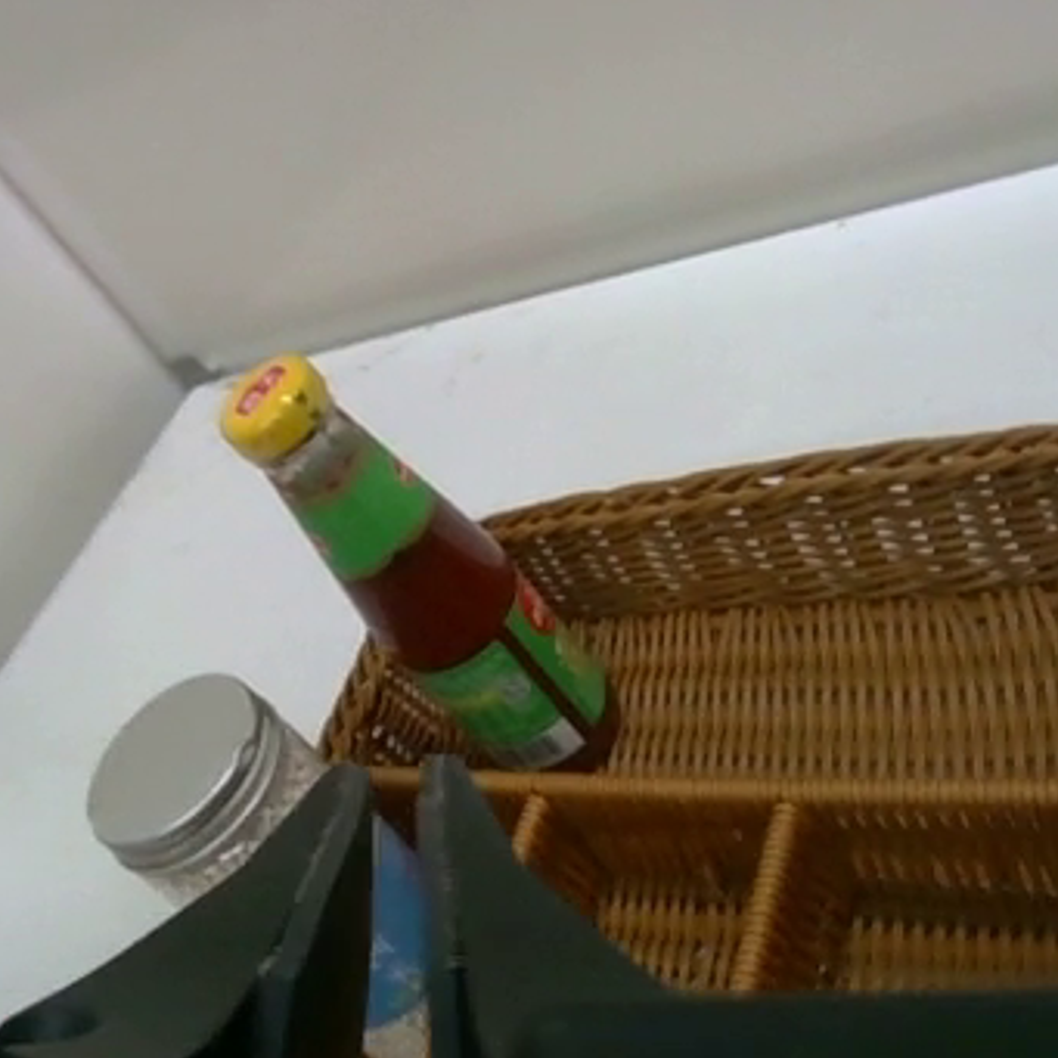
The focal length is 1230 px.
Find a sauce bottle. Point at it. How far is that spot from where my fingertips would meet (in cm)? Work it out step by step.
Where the fingertips would meet: pixel (395, 786), depth ≈ 14.9 cm
Sauce bottle: pixel (426, 578), depth ≈ 38.3 cm
Forward = object depth - fingertip depth = 38.3 - 14.9 = 23.4 cm
Right of the fingertips ≈ 0.2 cm
Down from the fingertips ≈ -3.5 cm
Total distance = sqrt(forward^2 + right^2 + down^2) = sqrt(23.4^2 + 0.2^2 + (-3.5)^2) = 23.7 cm
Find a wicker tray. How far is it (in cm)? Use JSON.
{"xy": [923, 671], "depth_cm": 39.7}
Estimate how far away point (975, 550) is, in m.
0.393
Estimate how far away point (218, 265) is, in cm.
87.2
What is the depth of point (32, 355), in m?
0.911
